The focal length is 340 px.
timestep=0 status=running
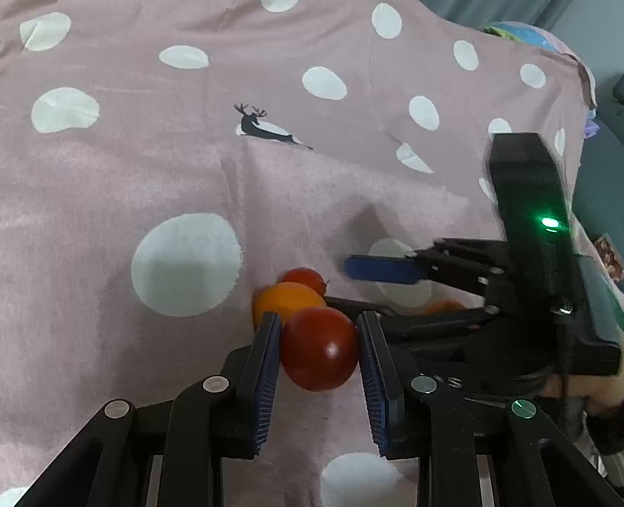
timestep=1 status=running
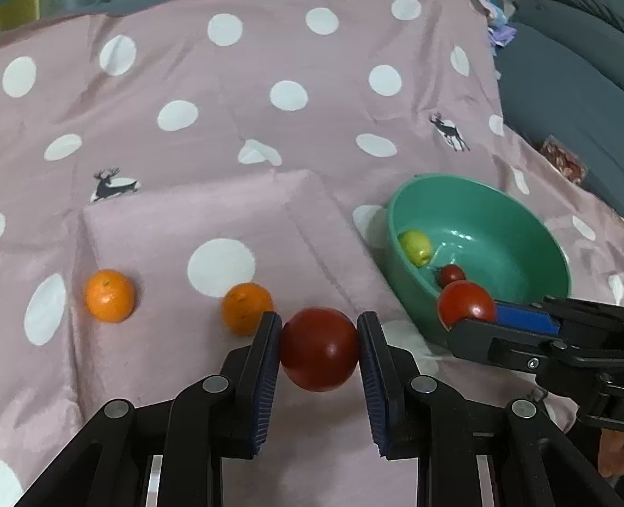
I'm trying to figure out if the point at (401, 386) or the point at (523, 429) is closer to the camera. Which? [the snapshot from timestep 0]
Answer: The point at (523, 429)
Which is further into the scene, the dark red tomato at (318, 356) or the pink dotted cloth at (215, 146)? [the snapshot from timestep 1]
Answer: The pink dotted cloth
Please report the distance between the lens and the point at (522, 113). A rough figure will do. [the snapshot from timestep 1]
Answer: 64 cm
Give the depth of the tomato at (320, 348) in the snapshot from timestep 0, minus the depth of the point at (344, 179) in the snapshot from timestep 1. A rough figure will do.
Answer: -33 cm
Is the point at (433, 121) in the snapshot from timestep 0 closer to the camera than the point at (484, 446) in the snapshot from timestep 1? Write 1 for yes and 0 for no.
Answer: 0
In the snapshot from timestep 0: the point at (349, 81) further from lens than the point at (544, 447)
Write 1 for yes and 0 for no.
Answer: 1
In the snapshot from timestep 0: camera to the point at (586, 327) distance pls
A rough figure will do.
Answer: 10 cm
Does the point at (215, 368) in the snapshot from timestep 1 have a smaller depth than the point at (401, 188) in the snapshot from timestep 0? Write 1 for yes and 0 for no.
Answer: 1
